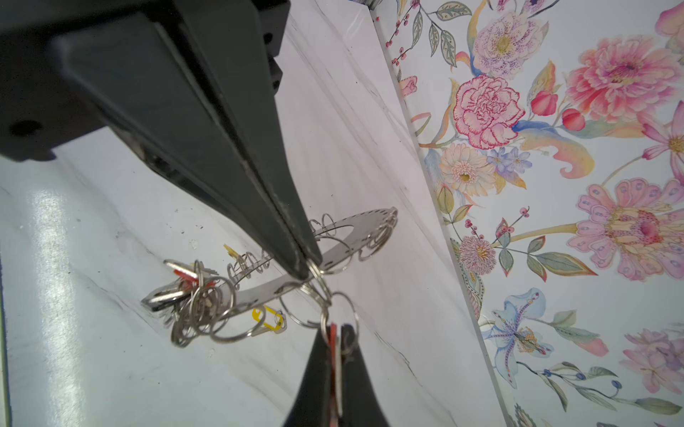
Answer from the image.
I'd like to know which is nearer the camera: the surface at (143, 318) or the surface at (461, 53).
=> the surface at (143, 318)
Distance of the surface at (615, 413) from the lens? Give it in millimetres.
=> 427mm
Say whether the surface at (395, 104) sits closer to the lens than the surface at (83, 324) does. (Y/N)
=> N
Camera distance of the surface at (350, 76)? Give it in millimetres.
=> 577mm
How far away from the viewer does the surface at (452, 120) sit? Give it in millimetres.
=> 588mm
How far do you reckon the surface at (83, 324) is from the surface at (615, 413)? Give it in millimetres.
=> 831mm
